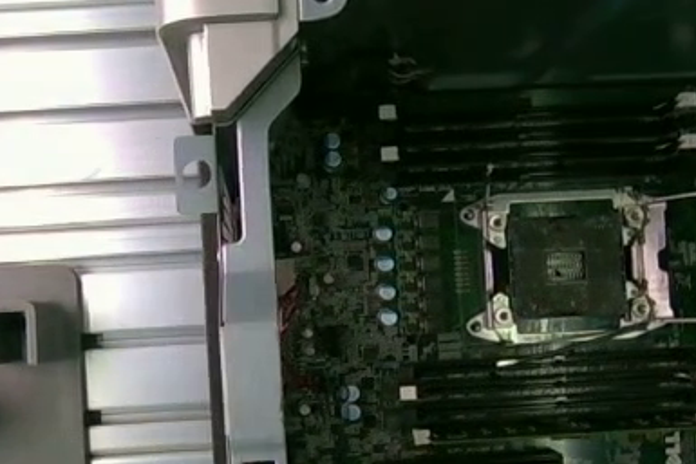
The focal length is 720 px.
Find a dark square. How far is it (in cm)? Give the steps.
Position in the image: (566, 251)
Edge pixels: (562, 205), (569, 317)
Apparent size = √((569 − 562)² + (317 − 205)²) = 112 px
Physical size ≈ 5.6 cm
Distance = focal length × physical size / apparent size = 720 × 5.6 / 112 = 36.0 cm
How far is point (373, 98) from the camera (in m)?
0.351
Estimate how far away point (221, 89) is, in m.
0.210
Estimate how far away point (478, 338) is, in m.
0.356
